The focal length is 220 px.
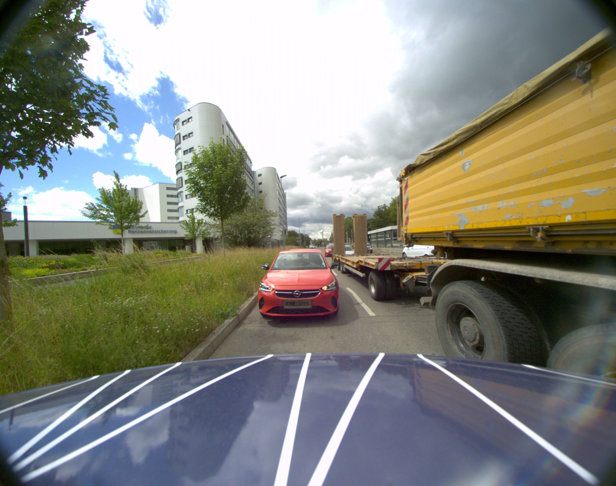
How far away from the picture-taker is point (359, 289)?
786 cm

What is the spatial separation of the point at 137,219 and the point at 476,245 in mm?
19991

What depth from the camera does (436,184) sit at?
8.36 ft

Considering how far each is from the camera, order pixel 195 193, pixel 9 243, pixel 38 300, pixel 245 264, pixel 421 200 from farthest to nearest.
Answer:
pixel 9 243 > pixel 195 193 > pixel 245 264 > pixel 38 300 > pixel 421 200

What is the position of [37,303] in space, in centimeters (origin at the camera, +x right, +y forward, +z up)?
(-600, 477, -128)

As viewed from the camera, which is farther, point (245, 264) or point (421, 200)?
point (245, 264)

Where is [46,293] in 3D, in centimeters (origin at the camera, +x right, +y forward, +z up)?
(-613, 504, -112)

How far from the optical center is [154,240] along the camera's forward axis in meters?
40.6

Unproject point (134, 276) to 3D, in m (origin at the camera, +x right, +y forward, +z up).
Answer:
(-5.18, 6.42, -0.91)

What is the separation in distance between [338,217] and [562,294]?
13.0 meters

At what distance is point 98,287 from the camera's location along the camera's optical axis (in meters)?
6.03

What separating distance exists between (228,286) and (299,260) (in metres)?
2.12

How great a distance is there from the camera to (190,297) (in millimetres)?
5440

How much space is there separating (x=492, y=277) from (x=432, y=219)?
869mm

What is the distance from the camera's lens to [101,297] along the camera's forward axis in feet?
16.9

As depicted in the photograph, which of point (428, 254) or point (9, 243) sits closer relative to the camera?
point (428, 254)

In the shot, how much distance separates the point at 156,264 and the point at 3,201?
50.6 ft

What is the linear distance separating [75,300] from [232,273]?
143 inches

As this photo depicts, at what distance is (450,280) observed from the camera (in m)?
2.43

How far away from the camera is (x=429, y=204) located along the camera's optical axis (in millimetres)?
2738

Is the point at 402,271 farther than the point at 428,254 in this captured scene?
Yes

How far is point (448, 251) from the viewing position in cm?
240

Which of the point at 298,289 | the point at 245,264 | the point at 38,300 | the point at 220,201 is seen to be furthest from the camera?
the point at 220,201
